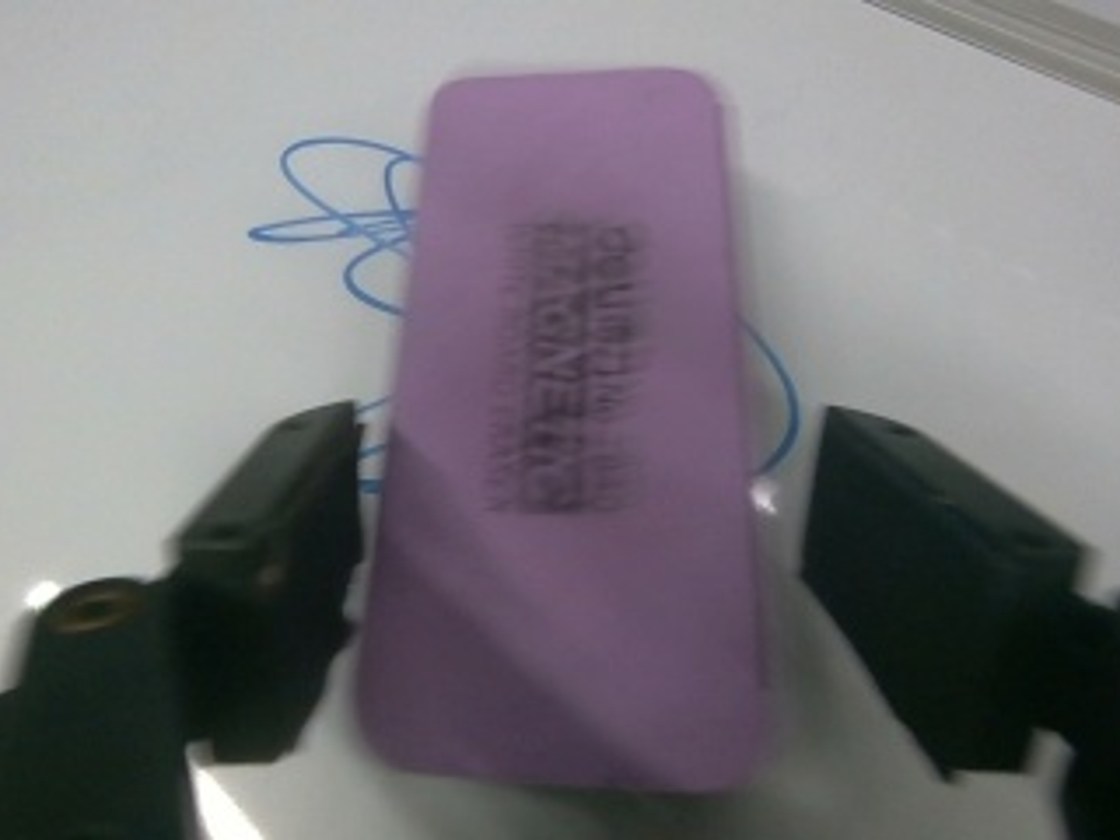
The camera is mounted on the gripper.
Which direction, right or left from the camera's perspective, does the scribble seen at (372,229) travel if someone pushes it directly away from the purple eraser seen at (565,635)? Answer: left
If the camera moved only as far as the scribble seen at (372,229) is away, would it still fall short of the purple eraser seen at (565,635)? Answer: no
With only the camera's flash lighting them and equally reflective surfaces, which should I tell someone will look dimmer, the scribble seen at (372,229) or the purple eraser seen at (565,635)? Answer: the scribble
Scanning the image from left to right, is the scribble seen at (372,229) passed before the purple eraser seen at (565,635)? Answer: yes
